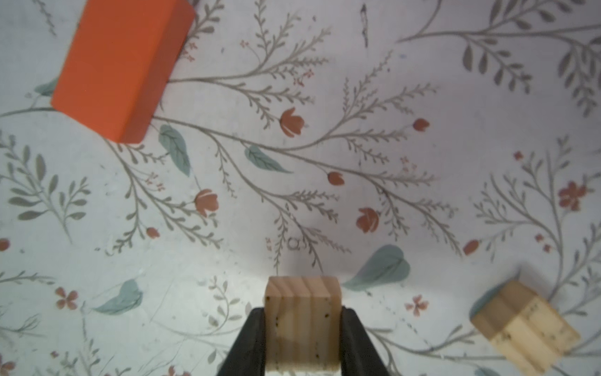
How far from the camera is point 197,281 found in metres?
0.12

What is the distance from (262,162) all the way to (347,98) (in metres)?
0.05

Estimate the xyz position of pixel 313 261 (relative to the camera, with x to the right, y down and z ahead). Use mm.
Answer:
(7, 34, 117)

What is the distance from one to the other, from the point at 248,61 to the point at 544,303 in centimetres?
16.7

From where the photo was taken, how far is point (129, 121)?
0.317ft

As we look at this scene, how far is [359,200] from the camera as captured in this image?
112mm

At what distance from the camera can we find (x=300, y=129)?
0.354 ft

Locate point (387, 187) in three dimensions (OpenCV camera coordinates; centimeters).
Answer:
(4.1, 0.0, 11.1)

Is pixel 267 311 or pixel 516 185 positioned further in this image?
pixel 516 185

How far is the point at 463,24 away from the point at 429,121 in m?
0.04

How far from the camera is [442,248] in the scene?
0.376ft

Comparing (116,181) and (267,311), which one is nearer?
(267,311)

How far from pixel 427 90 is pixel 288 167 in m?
0.07

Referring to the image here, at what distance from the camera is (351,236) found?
11.5cm

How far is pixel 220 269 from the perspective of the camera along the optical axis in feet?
0.39

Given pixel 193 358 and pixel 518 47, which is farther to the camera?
pixel 193 358

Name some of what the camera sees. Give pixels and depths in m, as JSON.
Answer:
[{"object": "tan grooved block", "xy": [302, 325], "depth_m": 0.088}]

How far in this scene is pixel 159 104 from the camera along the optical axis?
108 millimetres
